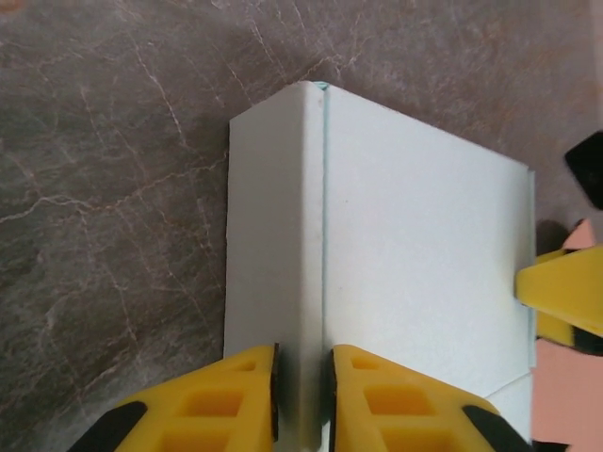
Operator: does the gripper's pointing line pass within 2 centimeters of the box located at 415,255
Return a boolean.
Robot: false
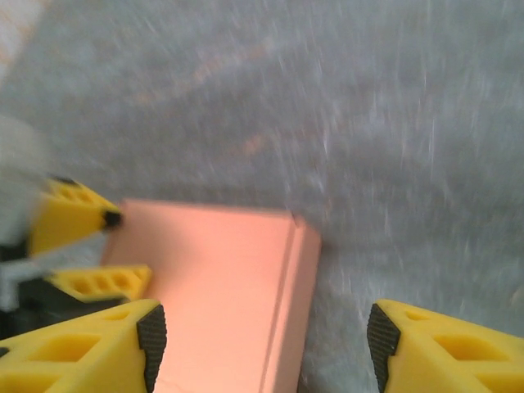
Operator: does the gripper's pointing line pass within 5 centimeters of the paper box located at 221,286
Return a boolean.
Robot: false
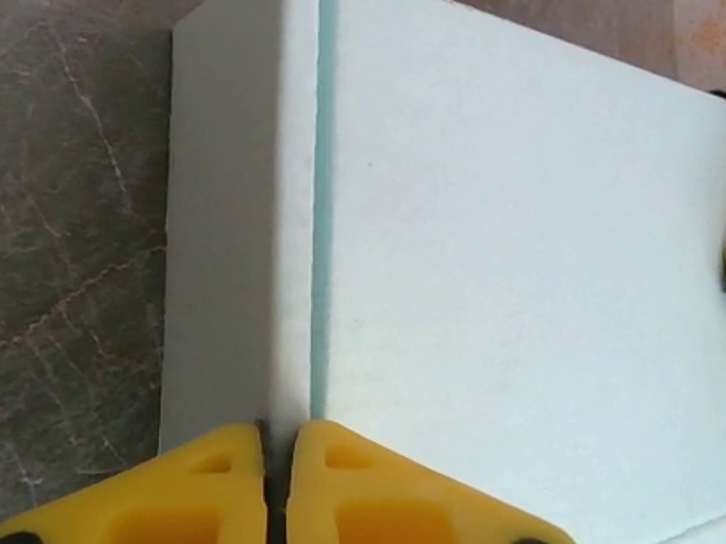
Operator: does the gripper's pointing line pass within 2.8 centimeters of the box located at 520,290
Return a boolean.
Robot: false
